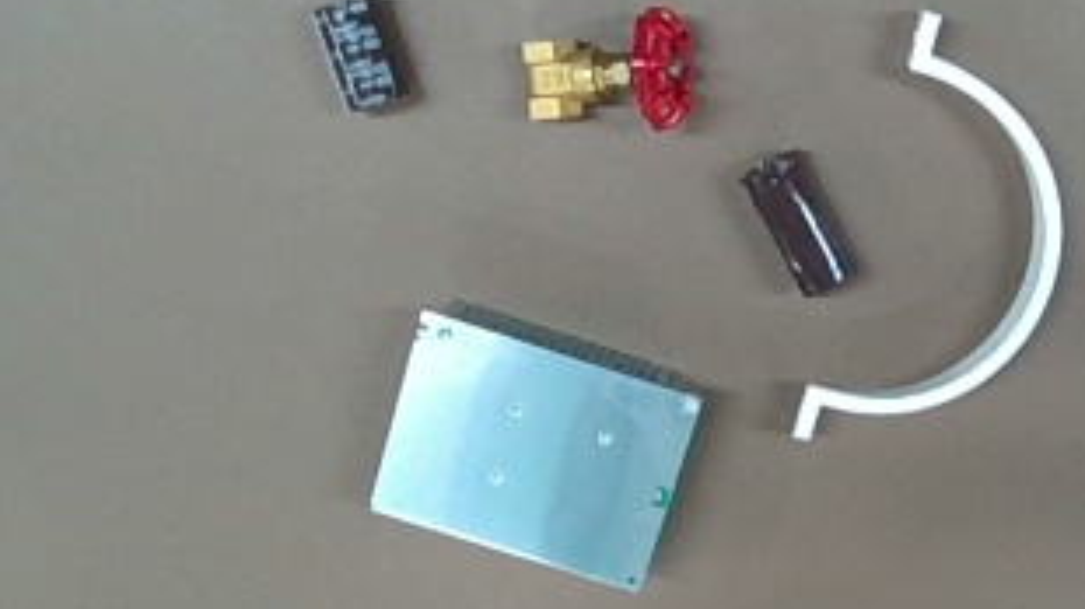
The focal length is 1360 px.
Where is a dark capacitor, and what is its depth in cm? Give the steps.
Location: (782, 187)
Endpoints: (770, 160), (834, 288)
Size in pixels = sqrt((834 - 770)**2 + (288 - 160)**2) = 143 px
Actual size ~ 6.4 cm
Distance from the camera = focal length * actual size / size in pixels = 1360 * 6.4 / 143 = 60.9 cm
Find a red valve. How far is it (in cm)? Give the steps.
Location: (659, 36)
Endpoints: (663, 8), (663, 127)
Size in pixels = 127 - 8 = 119 px
Actual size ~ 5.0 cm
Distance from the camera = focal length * actual size / size in pixels = 1360 * 5.0 / 119 = 57.1 cm
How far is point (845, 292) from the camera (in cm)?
63.0
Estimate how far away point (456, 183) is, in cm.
62.4
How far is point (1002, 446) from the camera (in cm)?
64.4
